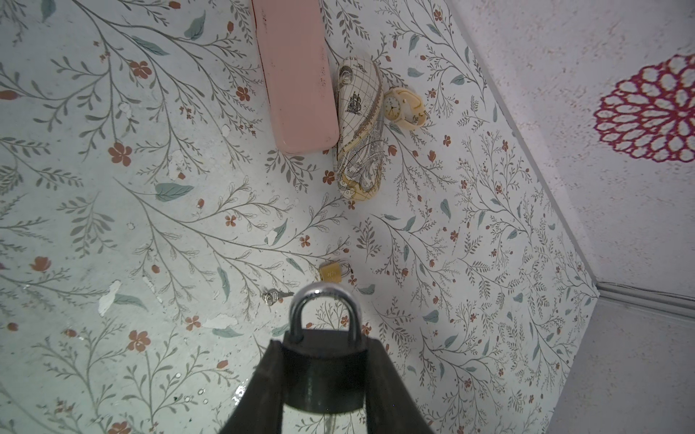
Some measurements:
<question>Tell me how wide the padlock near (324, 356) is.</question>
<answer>2.9 cm</answer>
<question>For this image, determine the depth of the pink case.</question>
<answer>24.7 cm</answer>
